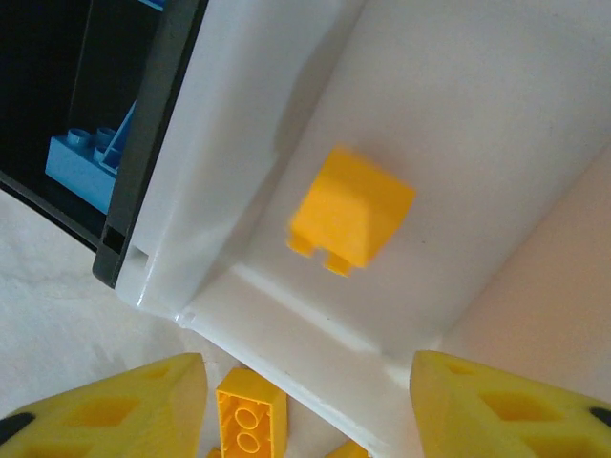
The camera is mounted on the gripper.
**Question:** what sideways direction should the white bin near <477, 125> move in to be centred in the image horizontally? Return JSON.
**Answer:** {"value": "left"}

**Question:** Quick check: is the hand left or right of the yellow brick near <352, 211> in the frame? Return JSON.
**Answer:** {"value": "left"}

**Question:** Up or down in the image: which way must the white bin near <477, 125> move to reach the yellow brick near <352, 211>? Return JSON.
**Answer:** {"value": "down"}

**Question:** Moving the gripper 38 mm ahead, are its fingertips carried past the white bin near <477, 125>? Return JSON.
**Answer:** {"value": false}

